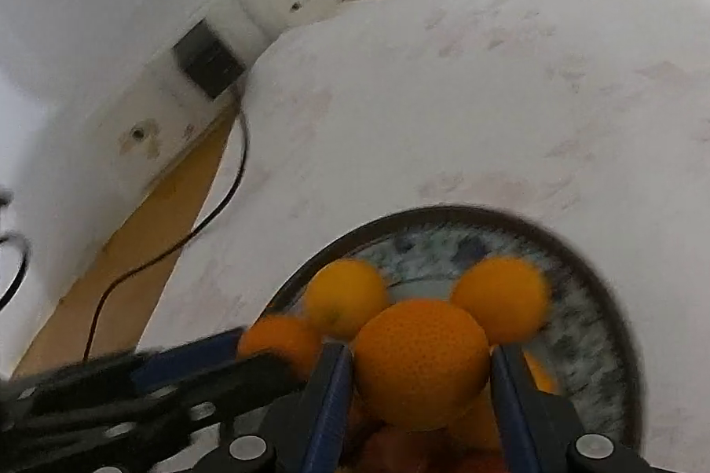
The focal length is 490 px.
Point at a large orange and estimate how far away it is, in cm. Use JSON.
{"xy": [423, 364], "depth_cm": 11.2}
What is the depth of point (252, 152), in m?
0.332
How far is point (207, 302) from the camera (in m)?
0.279
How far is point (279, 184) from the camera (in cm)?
30.7
